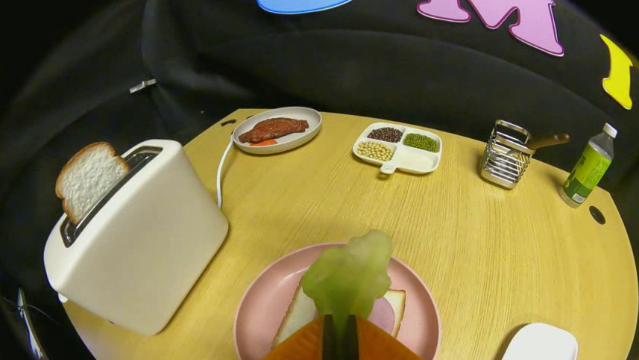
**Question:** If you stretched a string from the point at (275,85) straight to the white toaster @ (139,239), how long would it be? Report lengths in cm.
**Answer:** 63.6

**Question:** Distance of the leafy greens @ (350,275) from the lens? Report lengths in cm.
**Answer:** 15.4

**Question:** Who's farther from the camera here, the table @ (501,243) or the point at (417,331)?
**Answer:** table @ (501,243)

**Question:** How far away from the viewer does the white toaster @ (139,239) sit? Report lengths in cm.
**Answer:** 17.7

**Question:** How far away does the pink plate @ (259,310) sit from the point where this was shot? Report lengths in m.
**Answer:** 0.207

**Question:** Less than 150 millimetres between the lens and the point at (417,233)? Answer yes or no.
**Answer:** no

